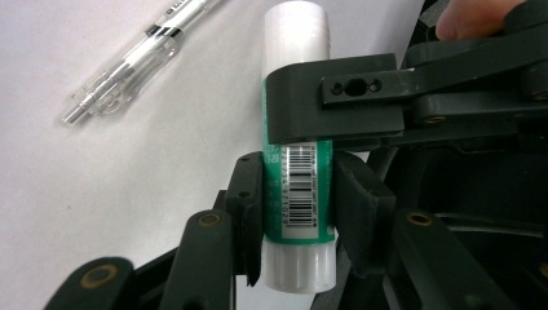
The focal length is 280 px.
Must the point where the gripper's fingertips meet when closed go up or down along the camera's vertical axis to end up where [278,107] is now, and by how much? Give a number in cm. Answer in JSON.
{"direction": "up", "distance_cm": 2.1}

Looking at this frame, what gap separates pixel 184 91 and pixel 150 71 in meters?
0.018

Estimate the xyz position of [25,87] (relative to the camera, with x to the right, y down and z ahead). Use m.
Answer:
(-0.108, -0.030, 0.121)

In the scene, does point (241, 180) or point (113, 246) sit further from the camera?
point (113, 246)

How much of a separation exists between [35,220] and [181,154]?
0.228 ft

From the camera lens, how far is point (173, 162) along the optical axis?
0.142 meters

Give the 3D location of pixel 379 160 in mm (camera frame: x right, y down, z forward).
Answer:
(100, 5, 267)

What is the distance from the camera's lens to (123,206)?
0.136 m

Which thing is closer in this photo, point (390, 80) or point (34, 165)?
point (390, 80)

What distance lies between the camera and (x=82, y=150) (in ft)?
0.424

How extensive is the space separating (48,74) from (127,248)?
8.8cm

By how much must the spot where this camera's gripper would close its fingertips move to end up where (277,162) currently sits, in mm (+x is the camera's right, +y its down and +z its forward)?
(-9, -5, -29)

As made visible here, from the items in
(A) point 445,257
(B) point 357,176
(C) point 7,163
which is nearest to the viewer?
(A) point 445,257

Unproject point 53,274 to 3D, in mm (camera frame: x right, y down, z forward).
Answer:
(-102, 55, 129)

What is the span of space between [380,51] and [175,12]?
0.123 m

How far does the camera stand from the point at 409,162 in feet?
0.903

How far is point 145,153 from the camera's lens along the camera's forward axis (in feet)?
0.452

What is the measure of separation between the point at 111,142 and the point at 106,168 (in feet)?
0.041

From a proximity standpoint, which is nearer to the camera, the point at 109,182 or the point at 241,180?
the point at 241,180

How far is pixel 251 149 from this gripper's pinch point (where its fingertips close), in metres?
0.048

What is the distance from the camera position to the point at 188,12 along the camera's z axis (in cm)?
13.1

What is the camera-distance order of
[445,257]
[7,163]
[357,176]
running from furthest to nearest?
[7,163], [357,176], [445,257]

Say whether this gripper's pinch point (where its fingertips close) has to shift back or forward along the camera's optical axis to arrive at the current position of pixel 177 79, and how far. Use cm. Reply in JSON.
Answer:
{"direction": "forward", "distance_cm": 2.6}

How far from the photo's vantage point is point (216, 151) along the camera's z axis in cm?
14.9

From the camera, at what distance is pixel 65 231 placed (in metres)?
0.129

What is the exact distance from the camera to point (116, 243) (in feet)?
0.449

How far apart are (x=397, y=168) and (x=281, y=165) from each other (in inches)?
8.99
